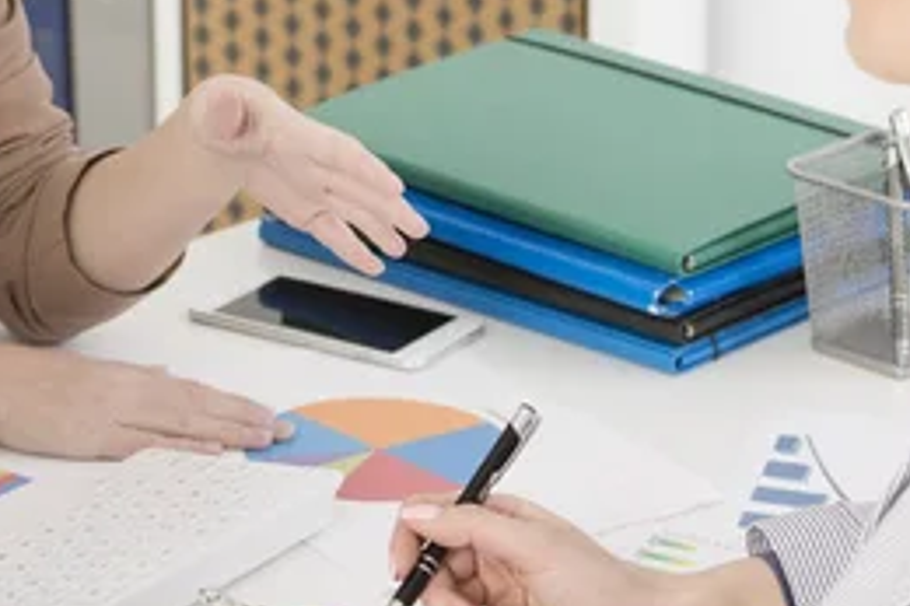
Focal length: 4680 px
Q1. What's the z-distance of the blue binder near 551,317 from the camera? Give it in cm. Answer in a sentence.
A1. In camera coordinates, the blue binder near 551,317 has a depth of 263.4 centimeters.

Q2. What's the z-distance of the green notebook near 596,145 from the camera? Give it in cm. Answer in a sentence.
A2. In camera coordinates, the green notebook near 596,145 has a depth of 272.2 centimeters.

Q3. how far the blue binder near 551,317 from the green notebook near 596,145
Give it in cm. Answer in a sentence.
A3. The actual distance between the blue binder near 551,317 and the green notebook near 596,145 is close to 13.4 centimeters.

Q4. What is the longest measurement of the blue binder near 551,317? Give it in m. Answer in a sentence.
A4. Lengthwise, the blue binder near 551,317 comes in at around 0.310 meters.

